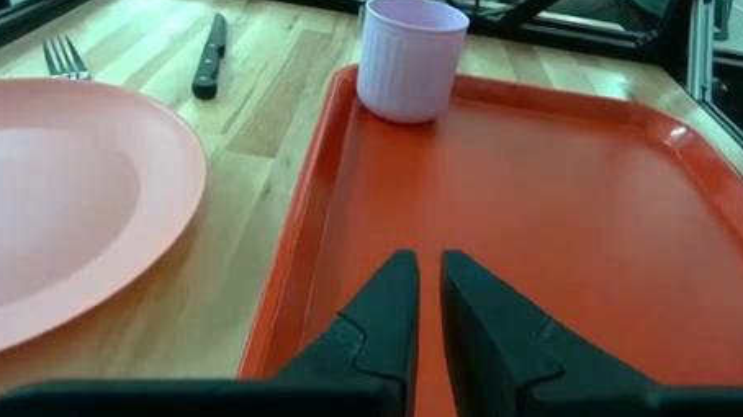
Check whether the tray at (563, 215) sits less than 20 cm away from the jaw tips. (yes/no) -> No.
